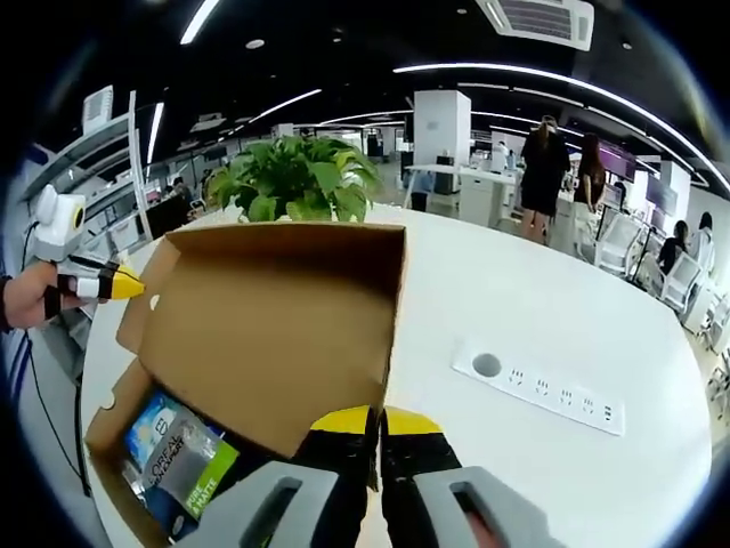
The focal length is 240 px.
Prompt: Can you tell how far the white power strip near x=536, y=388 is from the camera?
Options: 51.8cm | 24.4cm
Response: 24.4cm

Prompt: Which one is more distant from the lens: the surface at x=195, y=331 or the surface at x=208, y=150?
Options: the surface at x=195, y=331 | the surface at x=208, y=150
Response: the surface at x=208, y=150

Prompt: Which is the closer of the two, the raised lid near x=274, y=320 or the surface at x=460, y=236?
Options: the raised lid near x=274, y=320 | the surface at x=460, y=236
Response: the raised lid near x=274, y=320

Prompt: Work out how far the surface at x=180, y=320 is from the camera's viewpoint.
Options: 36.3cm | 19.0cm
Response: 19.0cm

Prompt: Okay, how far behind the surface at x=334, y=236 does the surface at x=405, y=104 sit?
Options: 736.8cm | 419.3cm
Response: 419.3cm

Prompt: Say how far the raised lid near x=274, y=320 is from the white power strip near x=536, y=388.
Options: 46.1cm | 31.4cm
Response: 31.4cm

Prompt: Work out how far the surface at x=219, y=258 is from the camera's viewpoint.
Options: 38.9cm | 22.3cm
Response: 22.3cm

